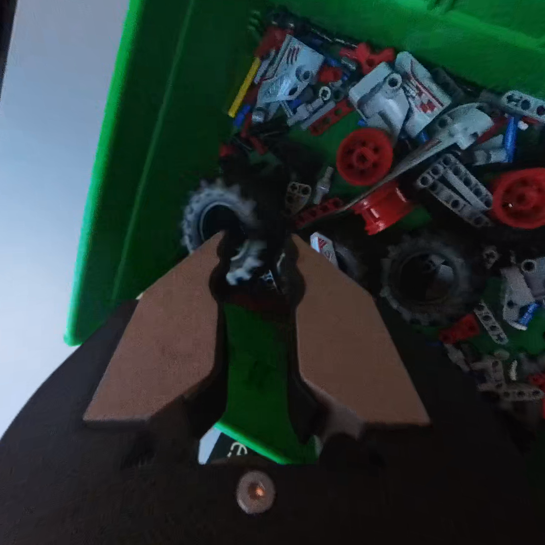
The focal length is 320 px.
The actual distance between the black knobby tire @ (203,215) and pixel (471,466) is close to 0.151 meters.
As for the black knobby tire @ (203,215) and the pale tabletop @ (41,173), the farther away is the pale tabletop.
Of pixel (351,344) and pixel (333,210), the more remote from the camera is pixel (333,210).
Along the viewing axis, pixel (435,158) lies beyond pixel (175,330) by 0.106 meters.
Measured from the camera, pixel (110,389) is 0.069 meters away.
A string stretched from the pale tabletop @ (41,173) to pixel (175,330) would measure 0.258 meters.
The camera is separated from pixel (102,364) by 0.073 meters.
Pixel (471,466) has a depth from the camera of 0.059 meters.
